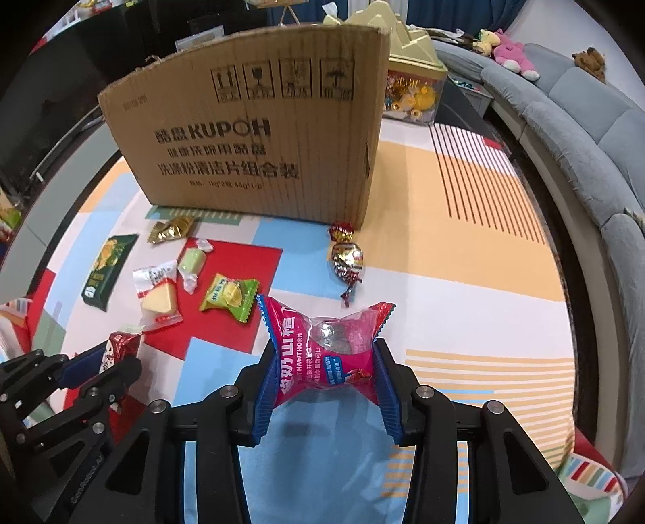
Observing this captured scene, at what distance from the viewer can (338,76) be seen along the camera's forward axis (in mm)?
91

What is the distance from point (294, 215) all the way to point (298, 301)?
0.232 ft

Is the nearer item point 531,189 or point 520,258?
point 520,258

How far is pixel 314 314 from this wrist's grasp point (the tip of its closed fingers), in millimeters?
40

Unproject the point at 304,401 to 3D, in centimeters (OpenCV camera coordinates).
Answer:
(-1.3, 7.5, 13.9)

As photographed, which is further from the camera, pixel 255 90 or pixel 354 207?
pixel 354 207

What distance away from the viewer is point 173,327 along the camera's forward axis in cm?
16.1

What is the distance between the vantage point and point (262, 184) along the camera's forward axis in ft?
0.557

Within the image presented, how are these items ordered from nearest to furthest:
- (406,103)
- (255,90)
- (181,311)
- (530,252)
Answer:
(255,90)
(181,311)
(530,252)
(406,103)

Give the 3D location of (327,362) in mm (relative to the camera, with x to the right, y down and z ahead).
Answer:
(0, 35, 98)

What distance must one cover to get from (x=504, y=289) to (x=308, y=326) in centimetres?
17.1

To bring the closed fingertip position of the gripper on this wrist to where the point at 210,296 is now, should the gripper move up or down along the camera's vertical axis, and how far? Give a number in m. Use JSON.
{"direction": "up", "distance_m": 0.024}

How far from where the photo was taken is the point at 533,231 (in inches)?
7.96

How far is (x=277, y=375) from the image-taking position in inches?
3.75

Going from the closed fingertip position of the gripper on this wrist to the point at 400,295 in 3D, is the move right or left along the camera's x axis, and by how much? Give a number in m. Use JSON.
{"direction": "right", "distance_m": 0.052}

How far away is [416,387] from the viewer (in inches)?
2.95

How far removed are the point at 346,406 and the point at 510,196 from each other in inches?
11.52

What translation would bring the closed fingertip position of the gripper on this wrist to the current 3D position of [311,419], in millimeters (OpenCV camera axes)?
(-10, 49, 4)

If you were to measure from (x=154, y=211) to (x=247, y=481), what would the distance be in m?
0.272

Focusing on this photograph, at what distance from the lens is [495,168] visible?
0.255m

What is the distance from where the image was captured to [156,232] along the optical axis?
7.83 inches

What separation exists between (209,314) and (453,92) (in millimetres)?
647

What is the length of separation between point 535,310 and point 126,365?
312 millimetres

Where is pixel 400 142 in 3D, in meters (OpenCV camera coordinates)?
(0.093, -0.169, 0.268)

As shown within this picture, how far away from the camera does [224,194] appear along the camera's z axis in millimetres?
186

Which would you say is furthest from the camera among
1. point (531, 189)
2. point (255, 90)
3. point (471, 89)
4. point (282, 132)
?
point (471, 89)
